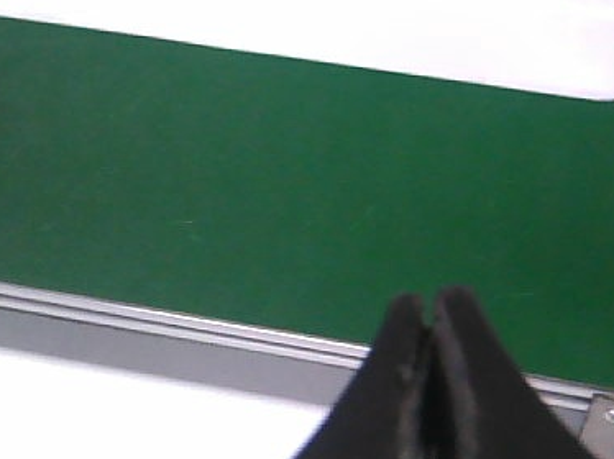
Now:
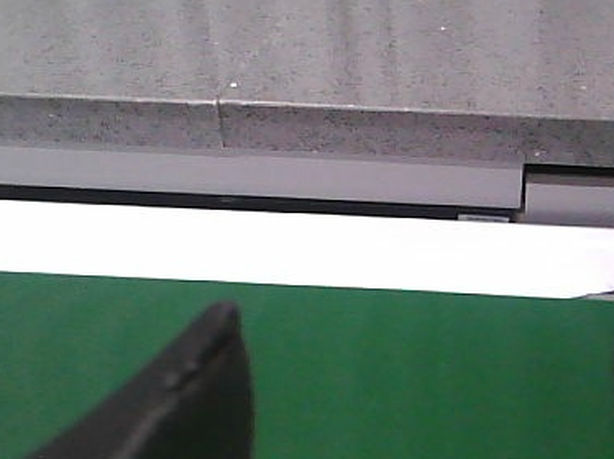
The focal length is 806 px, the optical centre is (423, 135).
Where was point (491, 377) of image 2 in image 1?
[571, 190]
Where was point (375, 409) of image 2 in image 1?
[451, 213]
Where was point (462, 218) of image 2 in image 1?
out of view
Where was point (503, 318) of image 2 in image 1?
[588, 125]
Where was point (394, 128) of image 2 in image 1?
out of view
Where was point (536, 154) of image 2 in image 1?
out of view
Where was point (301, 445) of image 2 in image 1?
[377, 244]
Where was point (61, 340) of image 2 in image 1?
[136, 109]
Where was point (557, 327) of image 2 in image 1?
out of view
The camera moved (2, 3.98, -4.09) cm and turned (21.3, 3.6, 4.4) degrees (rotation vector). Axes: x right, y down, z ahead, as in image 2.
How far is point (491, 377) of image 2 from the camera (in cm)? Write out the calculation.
Match in image 1: (571, 190)
Lens distortion: small
Without the rotation = (571, 190) rotated by (-21.3, -3.6, -4.4) degrees = (547, 501)
Disparity in y = 501 - 377 = 124 px
Pixels from centre = 501 - 135 = 366 px
Depth = (focal length * move down - pixels from centre * move ahead) / disparity = (806 * 3.98 - 366 * (-4.09)) / 124 = (3207.88 - (-1496.94)) / 124 = 4704.82 / 124 = 37.9 cm
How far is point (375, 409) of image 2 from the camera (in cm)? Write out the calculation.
Match in image 1: (451, 213)
Lens distortion: small
Without the rotation = (451, 213) rotated by (-21.3, -3.6, -4.4) degrees = (419, 542)
Disparity in y = 542 - 409 = 133 px
Pixels from centre = 542 - 135 = 407 px
Depth = (focal length * move down - pixels from centre * move ahead) / disparity = (806 * 3.98 - 407 * (-4.09)) / 133 = (3207.88 - (-1664.63)) / 133 = 4872.51 / 133 = 36.6 cm
